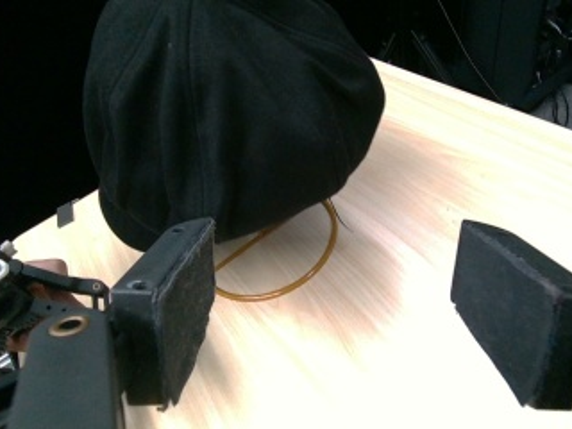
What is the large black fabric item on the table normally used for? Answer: It is normally worn on the head.
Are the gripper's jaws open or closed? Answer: Open
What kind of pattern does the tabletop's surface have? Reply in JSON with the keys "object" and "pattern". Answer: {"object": "tabletop", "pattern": "wood grain"}
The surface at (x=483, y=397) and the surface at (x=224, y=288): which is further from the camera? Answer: The surface at (x=224, y=288) lies farther out.
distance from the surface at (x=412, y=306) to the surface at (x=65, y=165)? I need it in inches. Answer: Around 43.5 inches, point to point.
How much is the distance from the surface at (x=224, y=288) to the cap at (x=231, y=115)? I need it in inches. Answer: That's roughly 8.6 inches.
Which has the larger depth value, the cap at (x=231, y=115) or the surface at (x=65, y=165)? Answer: The surface at (x=65, y=165) is the more distant one.
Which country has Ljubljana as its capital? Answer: Slovenia
